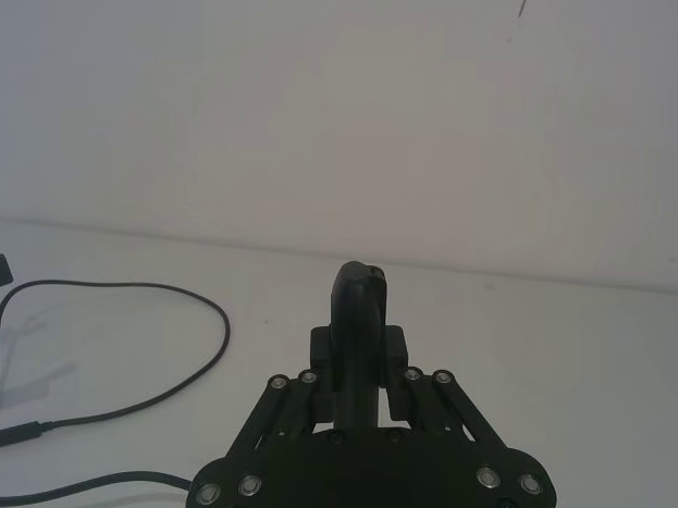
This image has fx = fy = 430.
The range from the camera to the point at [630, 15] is 16.9 inches.
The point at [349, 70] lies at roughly 19.3 inches from the camera.
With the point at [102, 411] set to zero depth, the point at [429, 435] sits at -9.1 inches.
